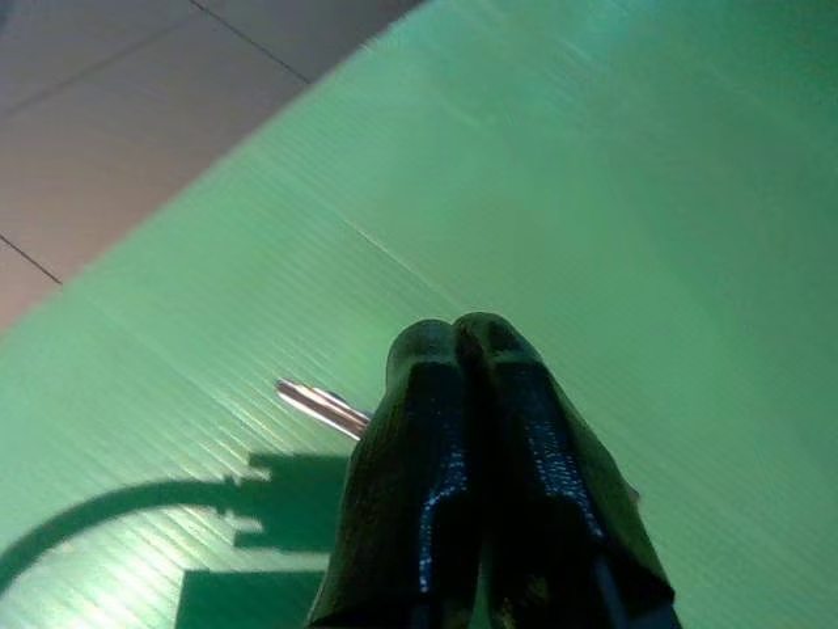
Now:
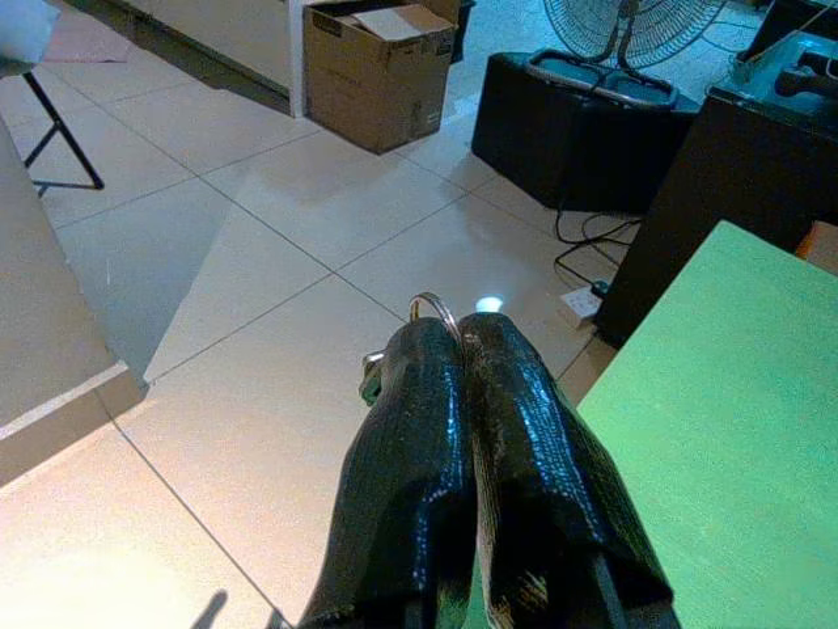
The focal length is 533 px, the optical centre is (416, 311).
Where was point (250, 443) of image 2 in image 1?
[110, 197]
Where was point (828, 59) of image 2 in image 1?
out of view
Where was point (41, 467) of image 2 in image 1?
out of view
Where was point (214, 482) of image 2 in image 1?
[69, 239]
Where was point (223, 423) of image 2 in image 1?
[71, 176]
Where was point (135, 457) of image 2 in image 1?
out of view
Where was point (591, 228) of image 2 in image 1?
out of view
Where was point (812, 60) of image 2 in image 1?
out of view
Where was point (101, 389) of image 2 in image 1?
out of view
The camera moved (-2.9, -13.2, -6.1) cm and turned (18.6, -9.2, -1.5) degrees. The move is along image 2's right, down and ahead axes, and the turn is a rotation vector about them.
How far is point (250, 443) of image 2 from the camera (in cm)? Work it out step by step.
Match in image 1: (110, 197)
Lens distortion: small
With the camera's turn undone = (110, 197) rotated by (-18.6, 9.2, 1.5) degrees = (220, 368)
Shift in y = 368 - 443 = -75 px
Pixels from centre = 368 - 311 = 57 px
Depth = (focal length * move down - pixels from centre * move ahead) / shift = (533 * (-13.2) - 57 * (-6.1)) / (-75) = (-7035.6 - (-347.7)) / (-75) = -6687.9 / (-75) = 89.2 cm
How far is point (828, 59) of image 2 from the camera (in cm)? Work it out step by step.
Match in image 1: out of view, so can't triangulate
Depth: about 84.4 cm
